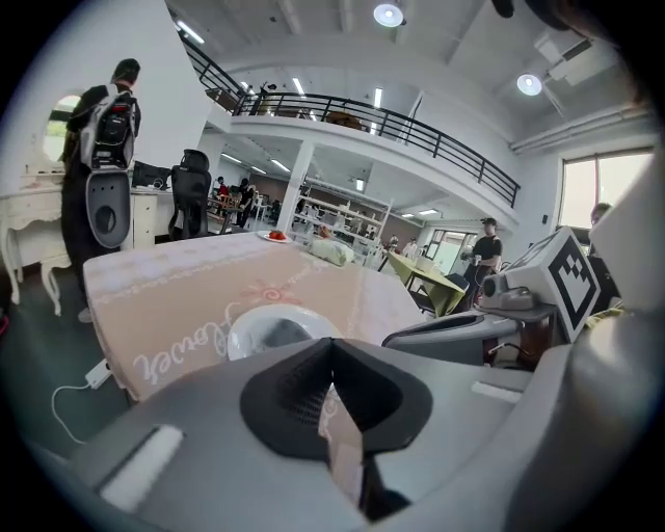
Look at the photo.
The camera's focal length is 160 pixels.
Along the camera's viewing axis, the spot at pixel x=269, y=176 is 461.5 cm out.
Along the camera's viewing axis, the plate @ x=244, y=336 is 16.3 cm out.
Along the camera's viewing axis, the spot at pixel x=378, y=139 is 251.8 cm out.
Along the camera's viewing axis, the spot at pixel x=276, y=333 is 17.7 cm out.
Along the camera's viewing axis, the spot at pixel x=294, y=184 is 302.7 cm out.
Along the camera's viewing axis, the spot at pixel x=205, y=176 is 87.7 cm out.
